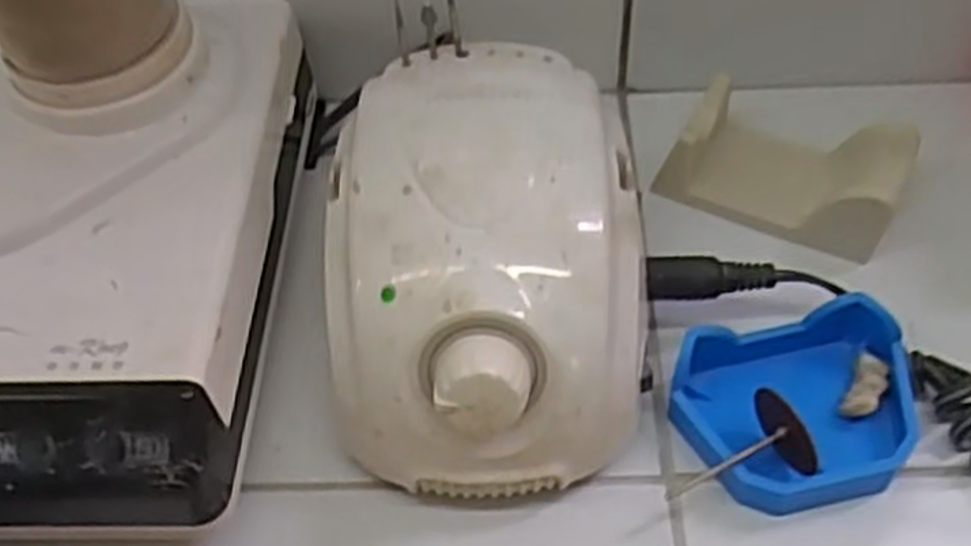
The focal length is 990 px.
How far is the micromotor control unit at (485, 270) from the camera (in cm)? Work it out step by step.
Endpoints: (482, 43), (482, 498)
True span ≈ 15.4 cm
Span in the image = 498 − 43 = 455 px
Distance from the camera = focal length × true span / span in the image = 990 × 15.4 / 455 = 33.5 cm
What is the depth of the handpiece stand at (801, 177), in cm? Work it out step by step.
Endpoints: (682, 129), (900, 198)
True span ≈ 9.0 cm
Span in the image = √((900 − 682)² + (198 − 129)²) = 229 px
Distance from the camera = focal length × true span / span in the image = 990 × 9.0 / 229 = 38.9 cm
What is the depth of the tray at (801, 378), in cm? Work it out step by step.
Endpoints: (670, 421), (909, 369)
True span ≈ 8.1 cm
Span in the image = √((909 − 670)² + (421 − 369)²) = 245 px
Distance from the camera = focal length × true span / span in the image = 990 × 8.1 / 245 = 32.7 cm
